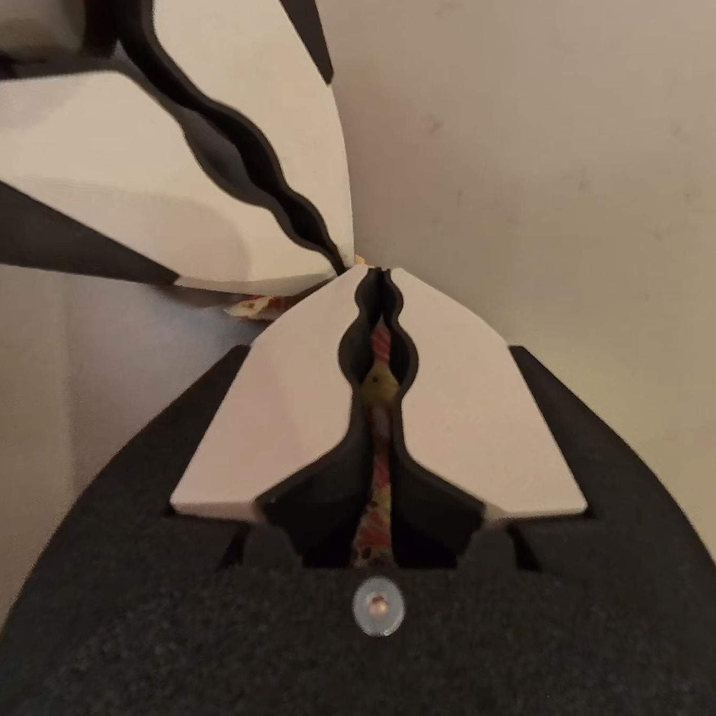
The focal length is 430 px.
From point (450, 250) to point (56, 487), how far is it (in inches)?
5.73

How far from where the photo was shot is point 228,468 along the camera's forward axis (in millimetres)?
72

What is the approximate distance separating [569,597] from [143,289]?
0.14 meters

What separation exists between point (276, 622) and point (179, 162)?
0.261 feet

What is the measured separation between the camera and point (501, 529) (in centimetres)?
6.4

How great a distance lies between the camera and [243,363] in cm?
9.1

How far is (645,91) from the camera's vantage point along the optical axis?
0.14 metres

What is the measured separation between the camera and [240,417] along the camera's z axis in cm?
8.0

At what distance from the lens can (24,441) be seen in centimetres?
14.2

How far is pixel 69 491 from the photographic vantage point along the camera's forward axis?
0.14 m

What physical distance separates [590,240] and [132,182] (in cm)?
14.1

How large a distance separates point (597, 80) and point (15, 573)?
0.829 ft

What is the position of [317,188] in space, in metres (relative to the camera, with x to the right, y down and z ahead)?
(-0.010, -0.045, 0.107)

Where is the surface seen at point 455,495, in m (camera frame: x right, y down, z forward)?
(0.015, 0.020, 0.067)

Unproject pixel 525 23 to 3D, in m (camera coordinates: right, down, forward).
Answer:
(0.063, -0.125, 0.142)

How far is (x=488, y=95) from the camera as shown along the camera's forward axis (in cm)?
14.3

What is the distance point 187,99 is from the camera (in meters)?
0.08

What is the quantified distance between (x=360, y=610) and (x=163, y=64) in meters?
0.09
